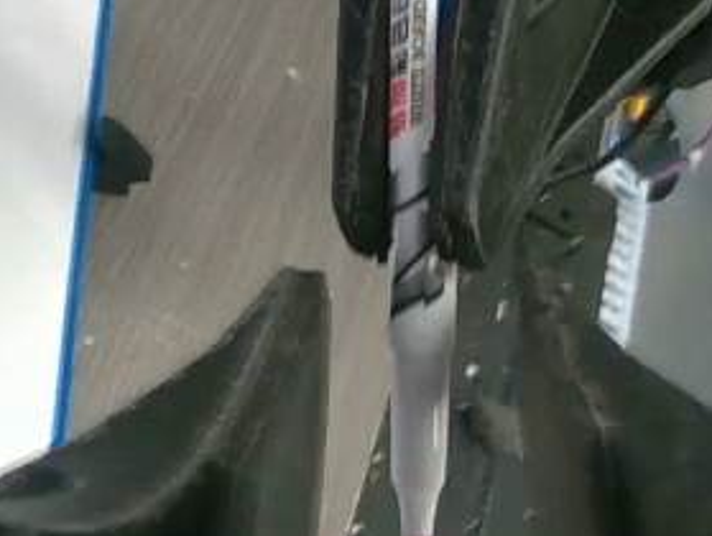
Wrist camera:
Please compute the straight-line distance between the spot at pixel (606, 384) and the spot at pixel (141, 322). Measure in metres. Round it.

About 0.32 metres.

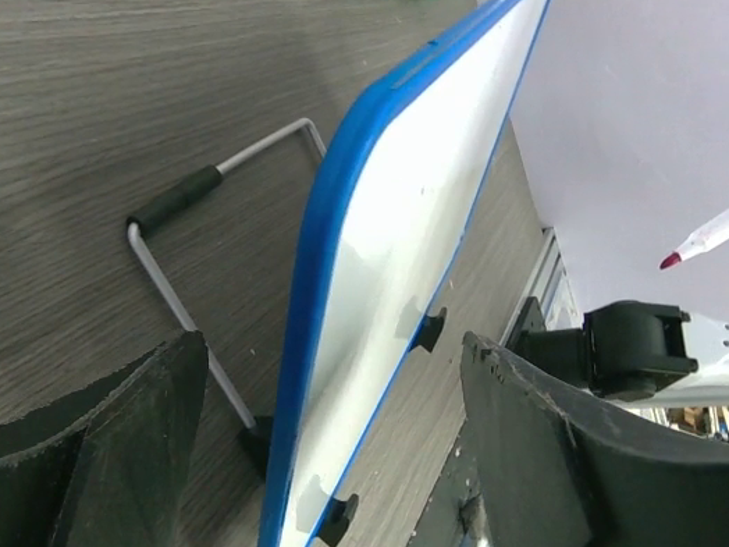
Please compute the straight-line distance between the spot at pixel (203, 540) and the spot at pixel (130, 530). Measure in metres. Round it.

About 0.14 metres.

